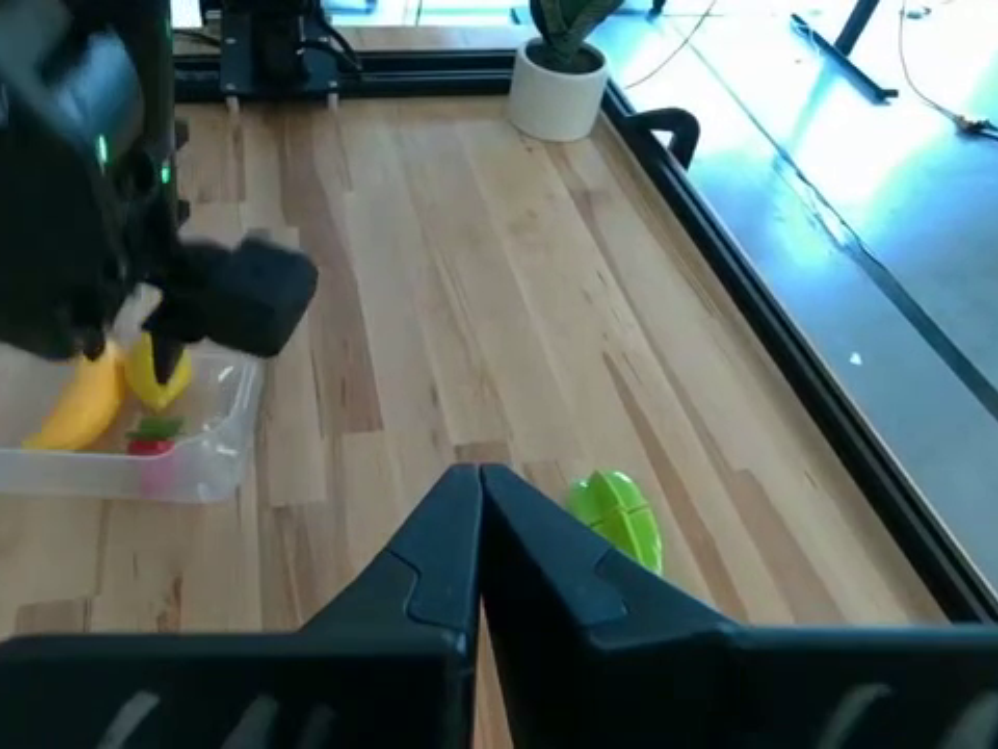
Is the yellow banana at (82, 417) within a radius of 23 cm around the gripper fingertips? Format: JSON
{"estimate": false}

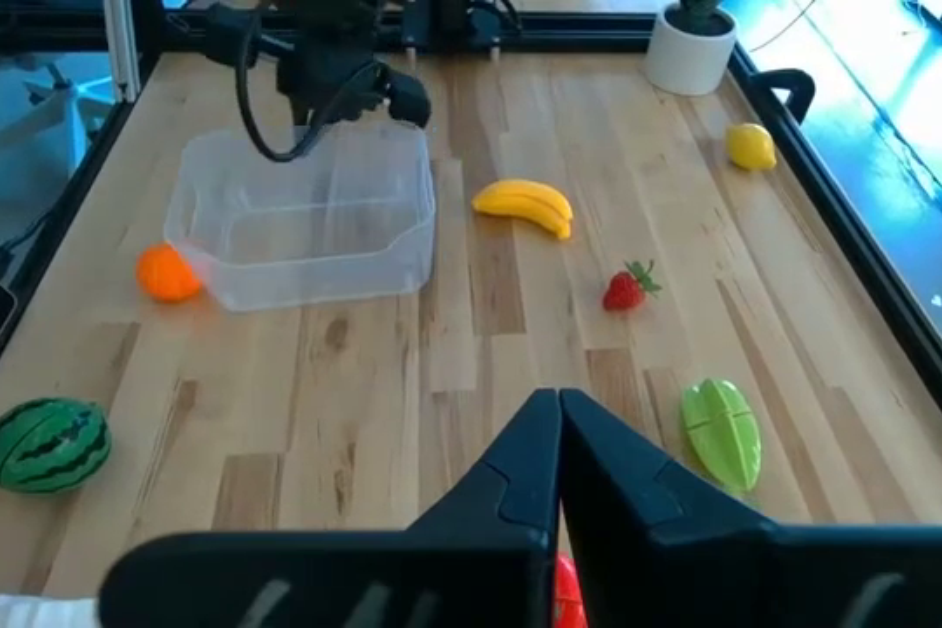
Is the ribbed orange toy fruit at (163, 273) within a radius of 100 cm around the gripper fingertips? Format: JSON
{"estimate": true}

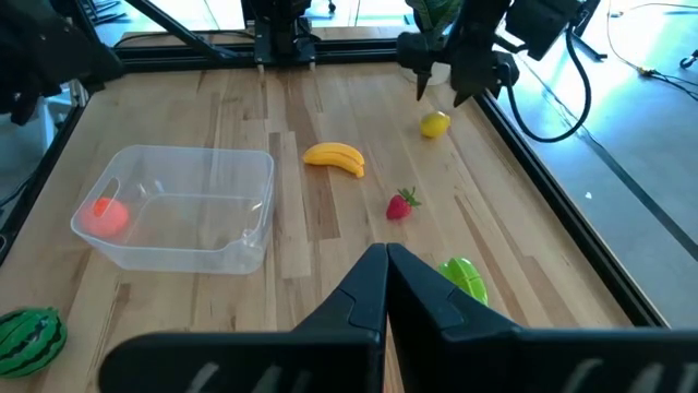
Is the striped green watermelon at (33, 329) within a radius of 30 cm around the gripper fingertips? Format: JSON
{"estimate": false}

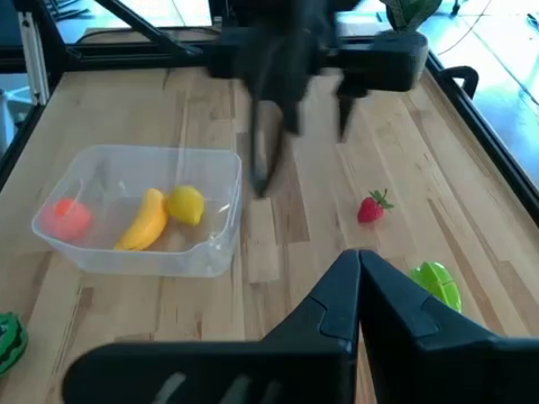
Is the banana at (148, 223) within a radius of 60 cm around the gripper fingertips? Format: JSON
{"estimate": true}

